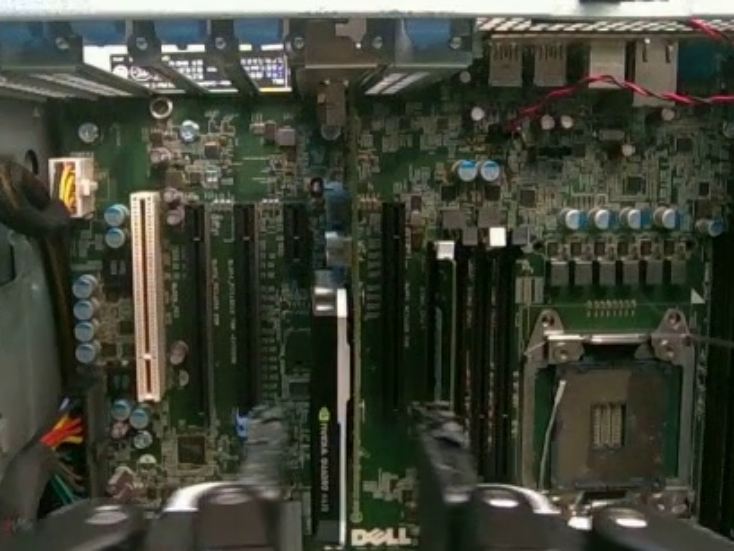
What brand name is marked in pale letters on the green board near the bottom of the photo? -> The board is marked DELL.
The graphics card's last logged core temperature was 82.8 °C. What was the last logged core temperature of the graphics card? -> The graphics card's last logged core temperature was 82.8 °C.
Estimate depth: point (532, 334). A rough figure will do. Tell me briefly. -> Point (532, 334) has a depth from the camera of 312 mm.
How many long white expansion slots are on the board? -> There is one long white expansion slot.
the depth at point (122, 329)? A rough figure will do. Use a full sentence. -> From where the picture was taken, point (122, 329) is about 296 mm away.
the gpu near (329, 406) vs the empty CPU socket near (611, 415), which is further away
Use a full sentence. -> Looking at the gpu near (329, 406) and the empty CPU socket near (611, 415), the one further back is the empty CPU socket.
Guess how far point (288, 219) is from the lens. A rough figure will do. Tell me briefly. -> From the lens, point (288, 219) is about 291 mm away.
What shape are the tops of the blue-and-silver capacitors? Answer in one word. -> Round
